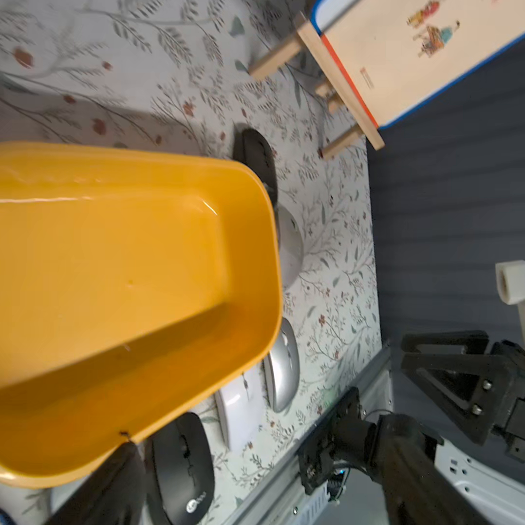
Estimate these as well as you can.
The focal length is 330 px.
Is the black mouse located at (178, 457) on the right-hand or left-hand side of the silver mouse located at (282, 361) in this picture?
left

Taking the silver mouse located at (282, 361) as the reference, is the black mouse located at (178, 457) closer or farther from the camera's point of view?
closer

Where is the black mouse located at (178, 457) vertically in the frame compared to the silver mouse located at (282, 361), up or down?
down

